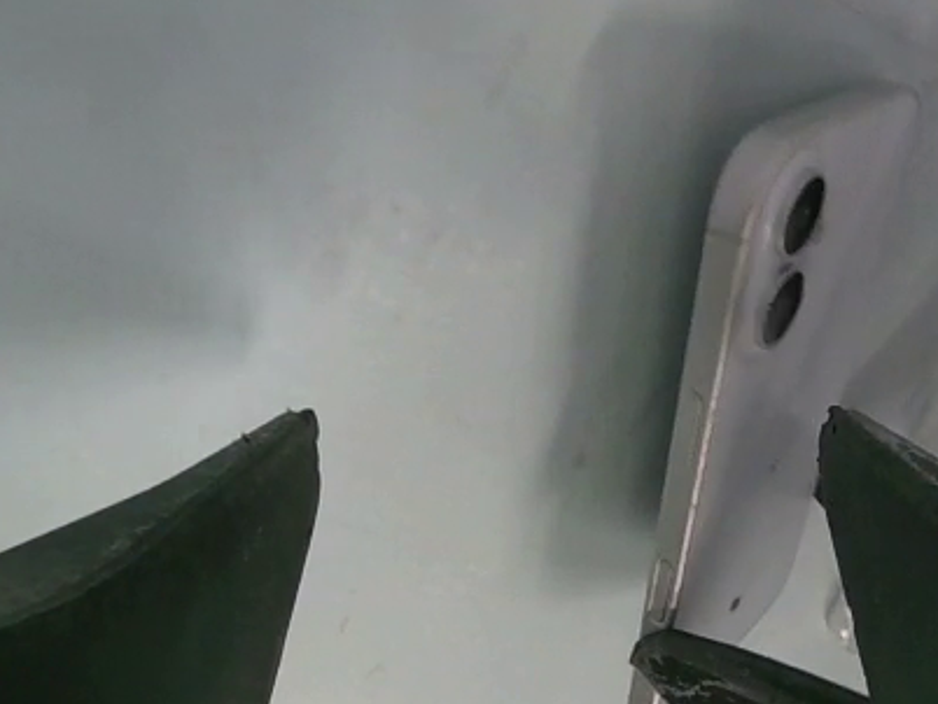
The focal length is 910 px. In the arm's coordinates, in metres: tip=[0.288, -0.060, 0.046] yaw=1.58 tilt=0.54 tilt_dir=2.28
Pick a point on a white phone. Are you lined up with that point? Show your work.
White phone: at (808, 189)
Where the gripper would land: (487, 315)
Error right in the image ≈ 0.048 m
Error up in the image ≈ 0.031 m
Image right, in the arm's axes = (cos(yaw), sin(yaw)) = (cos(1.58), sin(1.58)) = (-0.009, 1.000)
Image up, in the arm's axes = (-sin(yaw), cos(yaw)) = (-1.000, -0.009)
Move = error right · image right + error up · image up = 0.048 · (-0.009, 1.000) + 0.031 · (-1.000, -0.009) = (-0.031, 0.048) m
New position = tip + move = (0.288, -0.060) + (-0.031, 0.048) = (0.257, -0.012) m
Distance to move = √((-0.031)² + 0.048²) = 0.057 m
Lined up (within 0.02 m)? 0.057 ≥ 0.02, so no
